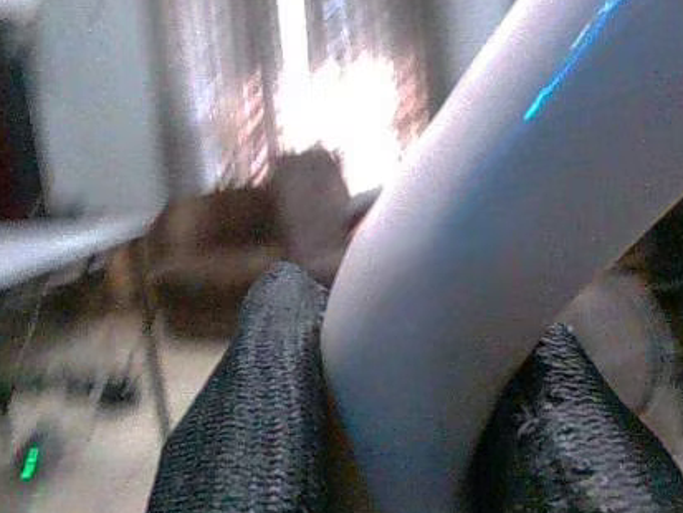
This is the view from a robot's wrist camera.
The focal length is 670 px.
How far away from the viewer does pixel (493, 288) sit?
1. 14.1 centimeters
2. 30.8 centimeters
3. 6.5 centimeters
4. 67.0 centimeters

3

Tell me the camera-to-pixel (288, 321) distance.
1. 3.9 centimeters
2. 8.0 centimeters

2

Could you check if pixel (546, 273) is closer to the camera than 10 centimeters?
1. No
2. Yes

2

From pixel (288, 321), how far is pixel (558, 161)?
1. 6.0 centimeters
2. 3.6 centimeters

2

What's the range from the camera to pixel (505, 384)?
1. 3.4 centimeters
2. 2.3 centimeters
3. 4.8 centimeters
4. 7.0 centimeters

4

